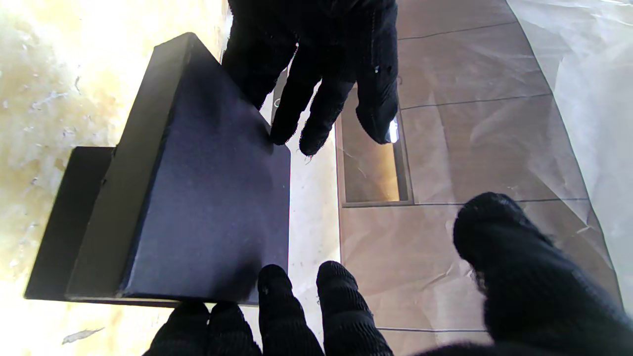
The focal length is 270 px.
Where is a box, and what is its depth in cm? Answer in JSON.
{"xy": [64, 217], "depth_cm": 24.1}
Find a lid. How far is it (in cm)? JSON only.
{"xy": [208, 198], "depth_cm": 12.3}
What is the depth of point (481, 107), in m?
0.59
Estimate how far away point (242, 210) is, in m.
0.15
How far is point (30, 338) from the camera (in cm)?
23.1
